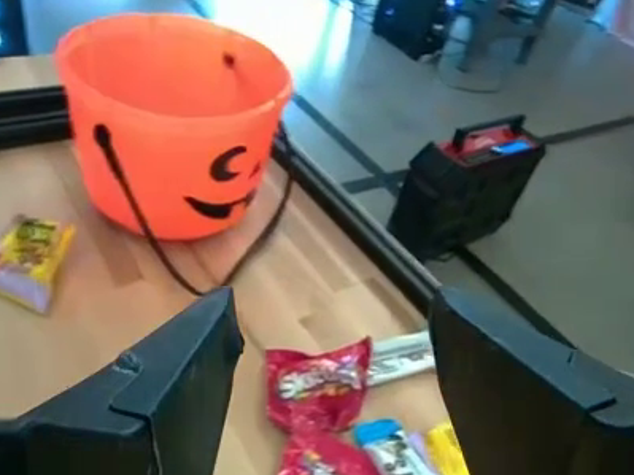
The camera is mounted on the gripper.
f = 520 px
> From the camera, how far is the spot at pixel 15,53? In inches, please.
That's 71.1 in.
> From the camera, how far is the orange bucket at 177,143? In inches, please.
That's 13.1 in.
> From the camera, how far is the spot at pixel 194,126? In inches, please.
That's 12.8 in.
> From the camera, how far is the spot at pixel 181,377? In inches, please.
That's 2.6 in.
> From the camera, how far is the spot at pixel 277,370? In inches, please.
That's 13.7 in.
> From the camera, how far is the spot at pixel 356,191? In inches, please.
That's 77.7 in.
